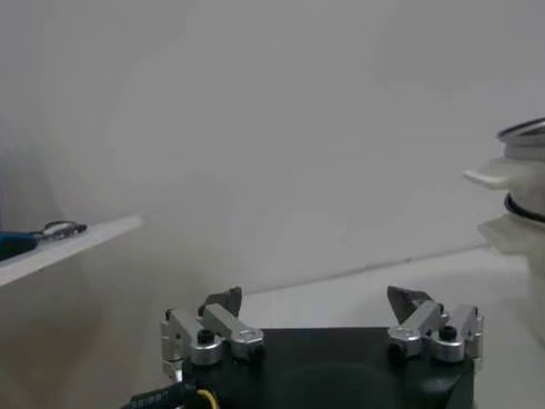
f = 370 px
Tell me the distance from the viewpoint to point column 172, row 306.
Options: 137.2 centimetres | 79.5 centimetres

79.5 centimetres

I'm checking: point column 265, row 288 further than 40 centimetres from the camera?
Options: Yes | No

Yes

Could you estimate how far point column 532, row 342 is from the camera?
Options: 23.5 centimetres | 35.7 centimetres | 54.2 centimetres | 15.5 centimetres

35.7 centimetres

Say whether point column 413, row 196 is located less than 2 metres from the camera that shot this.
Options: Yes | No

Yes

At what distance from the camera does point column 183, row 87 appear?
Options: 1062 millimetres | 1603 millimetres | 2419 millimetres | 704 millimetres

704 millimetres

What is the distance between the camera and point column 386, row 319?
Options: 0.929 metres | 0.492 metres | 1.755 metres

0.492 metres

